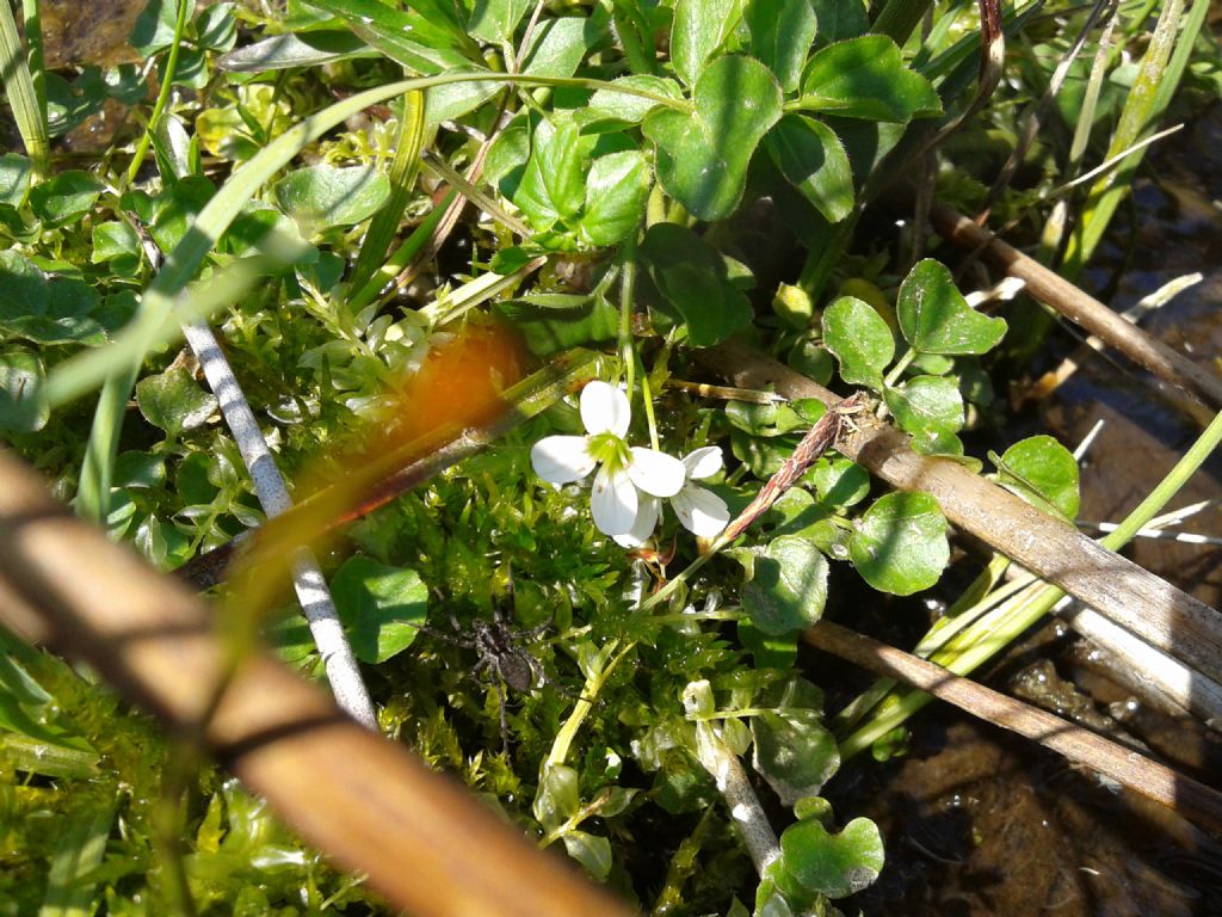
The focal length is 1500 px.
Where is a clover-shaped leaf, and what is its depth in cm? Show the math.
Location: (715, 135)
Endpoints: (680, 203), (753, 59)
Size in the image = sqrt((753 - 680)**2 + (203 - 59)**2) = 161 px
True size ~ 1.4 cm
Distance = focal length * true size / size in the image = 1500 * 1.4 / 161 = 13.0 cm
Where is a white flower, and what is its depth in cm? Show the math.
Location: (611, 461)
Endpoints: (581, 391), (656, 522)
Size in the image = sqrt((656 - 581)**2 + (522 - 391)**2) = 151 px
True size ~ 1.4 cm
Distance = focal length * true size / size in the image = 1500 * 1.4 / 151 = 13.9 cm
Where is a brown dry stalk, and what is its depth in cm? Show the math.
Location: (797, 463)
Endpoints: (722, 543), (863, 393)
Size in the image = sqrt((863 - 722)**2 + (543 - 393)**2) = 206 px
True size ~ 1.9 cm
Distance = focal length * true size / size in the image = 1500 * 1.9 / 206 = 13.8 cm
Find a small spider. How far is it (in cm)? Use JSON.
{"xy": [499, 657], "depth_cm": 13.7}
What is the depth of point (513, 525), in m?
0.145
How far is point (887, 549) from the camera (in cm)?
14.4
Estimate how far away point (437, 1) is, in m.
0.143
